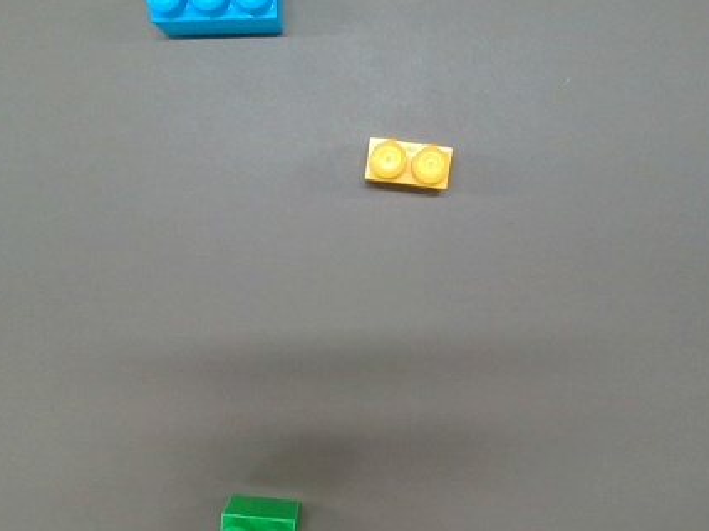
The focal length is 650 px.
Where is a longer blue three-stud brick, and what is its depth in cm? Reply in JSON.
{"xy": [205, 4], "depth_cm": 46.2}
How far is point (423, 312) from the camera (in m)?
0.545
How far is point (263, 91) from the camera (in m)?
0.518
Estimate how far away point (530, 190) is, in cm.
52.3
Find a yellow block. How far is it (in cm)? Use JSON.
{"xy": [399, 163], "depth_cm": 47.4}
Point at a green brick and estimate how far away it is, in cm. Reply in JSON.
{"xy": [260, 523], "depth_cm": 54.6}
